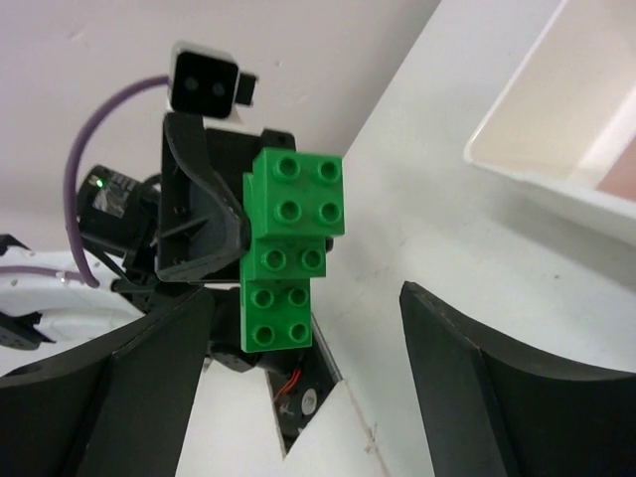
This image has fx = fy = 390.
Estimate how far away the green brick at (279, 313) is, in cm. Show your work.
True size ~ 3.1 cm
Endpoints: (242, 314), (310, 313)
Size in the image = sqrt((310 - 242)**2 + (314 - 313)**2) = 68 px
Distance = focal length * true size / size in the image = 390 * 3.1 / 68 = 17.8 cm
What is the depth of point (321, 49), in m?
0.673
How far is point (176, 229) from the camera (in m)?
0.215
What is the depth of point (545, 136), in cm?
28.7
